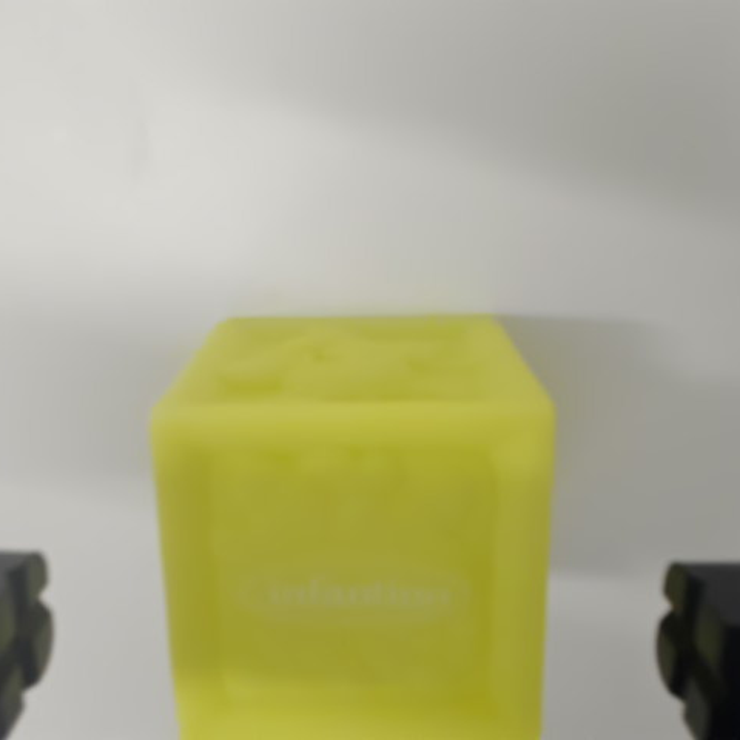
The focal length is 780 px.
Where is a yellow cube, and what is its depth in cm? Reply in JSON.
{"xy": [355, 466], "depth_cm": 11.0}
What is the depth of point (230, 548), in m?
0.113
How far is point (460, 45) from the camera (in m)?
0.138
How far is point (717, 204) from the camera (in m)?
0.147
